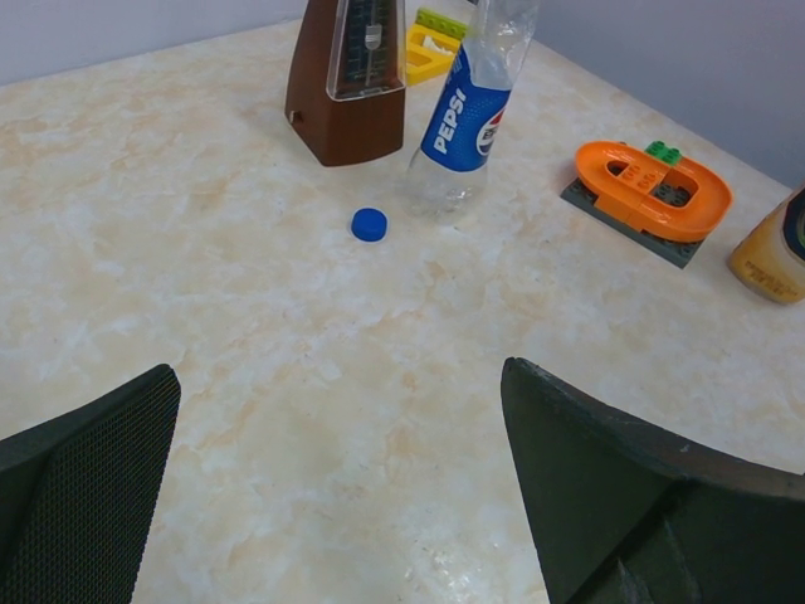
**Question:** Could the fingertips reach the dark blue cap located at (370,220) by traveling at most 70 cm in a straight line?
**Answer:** yes

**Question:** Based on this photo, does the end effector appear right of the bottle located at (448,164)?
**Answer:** no

